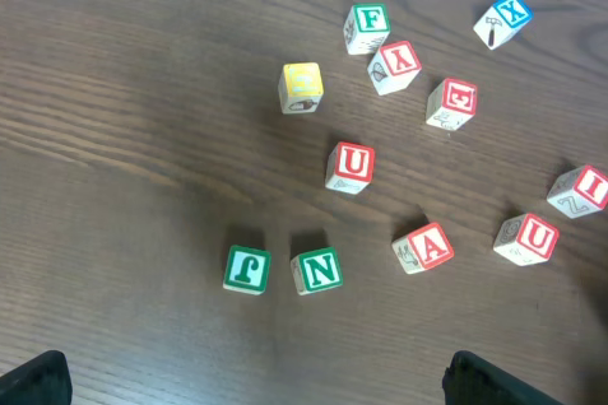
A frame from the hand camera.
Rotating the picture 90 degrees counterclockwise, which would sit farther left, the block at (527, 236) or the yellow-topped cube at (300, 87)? the yellow-topped cube
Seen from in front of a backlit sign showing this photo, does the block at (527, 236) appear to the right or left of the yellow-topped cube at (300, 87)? right
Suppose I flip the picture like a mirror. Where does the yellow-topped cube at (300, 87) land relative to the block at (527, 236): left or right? right
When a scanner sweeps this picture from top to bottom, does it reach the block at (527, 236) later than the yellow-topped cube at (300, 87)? yes
